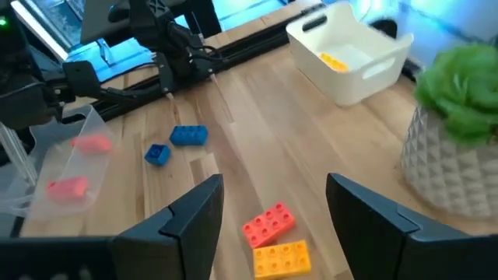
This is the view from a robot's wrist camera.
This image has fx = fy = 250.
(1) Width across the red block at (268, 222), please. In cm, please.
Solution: Just about 4 cm.
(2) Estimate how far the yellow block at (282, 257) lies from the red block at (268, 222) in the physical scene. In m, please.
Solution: ~0.05 m
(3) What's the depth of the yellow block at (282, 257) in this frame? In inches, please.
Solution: Around 11 in.
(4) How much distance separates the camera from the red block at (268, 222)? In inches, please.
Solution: About 13 in from the camera.
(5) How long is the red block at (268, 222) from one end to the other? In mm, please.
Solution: Somewhere around 64 mm.
